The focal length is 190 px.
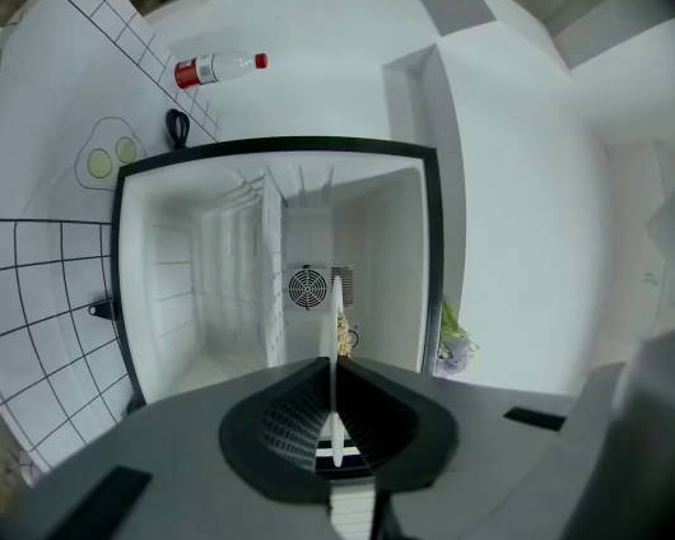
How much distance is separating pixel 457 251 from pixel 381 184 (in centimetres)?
35.7

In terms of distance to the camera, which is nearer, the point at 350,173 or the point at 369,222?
the point at 350,173

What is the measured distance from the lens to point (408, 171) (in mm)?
219

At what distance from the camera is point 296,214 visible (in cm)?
38.5

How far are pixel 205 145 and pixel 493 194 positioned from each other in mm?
660

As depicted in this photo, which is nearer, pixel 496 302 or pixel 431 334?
pixel 431 334

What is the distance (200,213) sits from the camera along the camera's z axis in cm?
34.8

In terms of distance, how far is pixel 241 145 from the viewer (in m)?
0.183

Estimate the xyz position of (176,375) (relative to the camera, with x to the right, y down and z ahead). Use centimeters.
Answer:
(-29.5, 19.8, 26.4)

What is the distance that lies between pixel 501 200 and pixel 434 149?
0.426 m

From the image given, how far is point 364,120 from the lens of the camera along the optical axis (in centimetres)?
51.6

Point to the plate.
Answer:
(333, 325)

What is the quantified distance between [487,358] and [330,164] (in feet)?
2.421

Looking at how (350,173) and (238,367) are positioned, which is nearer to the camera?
(350,173)

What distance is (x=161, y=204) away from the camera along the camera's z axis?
0.240 m

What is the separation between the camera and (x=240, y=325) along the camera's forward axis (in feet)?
1.294

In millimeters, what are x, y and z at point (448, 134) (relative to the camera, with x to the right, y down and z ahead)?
(329, -391, 448)

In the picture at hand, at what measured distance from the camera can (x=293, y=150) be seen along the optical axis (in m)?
0.190
